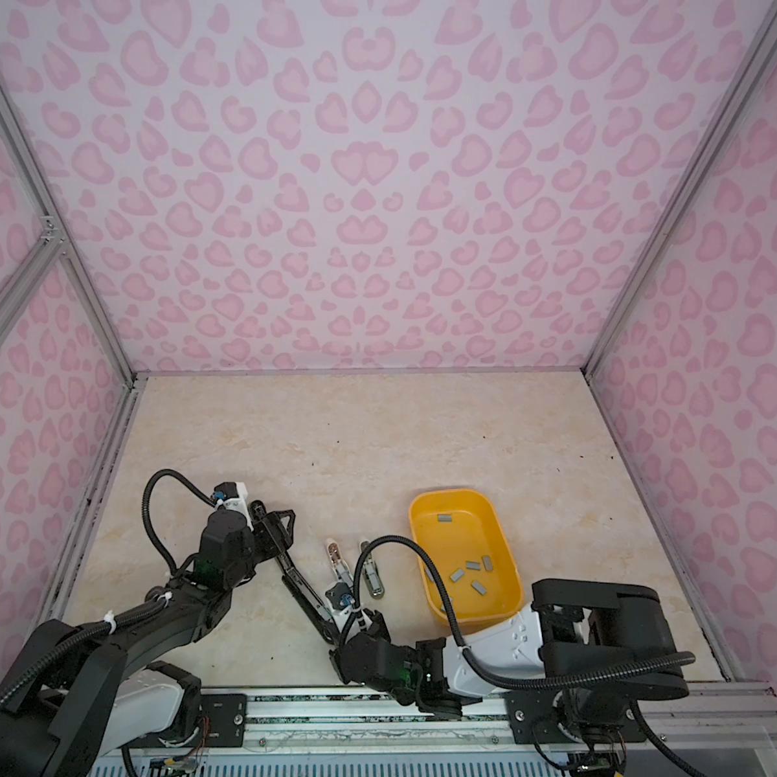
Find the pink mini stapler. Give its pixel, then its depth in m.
(331, 545), 0.869 m
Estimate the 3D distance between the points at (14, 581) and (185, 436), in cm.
42.0
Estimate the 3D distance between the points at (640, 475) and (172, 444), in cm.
105.8
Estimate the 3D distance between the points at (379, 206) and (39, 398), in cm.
75.7
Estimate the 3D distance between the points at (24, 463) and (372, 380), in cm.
76.4
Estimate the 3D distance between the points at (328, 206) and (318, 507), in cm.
60.1
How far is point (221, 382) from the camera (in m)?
1.228
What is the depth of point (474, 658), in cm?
55.1
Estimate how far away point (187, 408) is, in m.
1.172
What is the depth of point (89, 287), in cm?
105.1
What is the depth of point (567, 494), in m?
1.009
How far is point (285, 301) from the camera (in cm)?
111.0
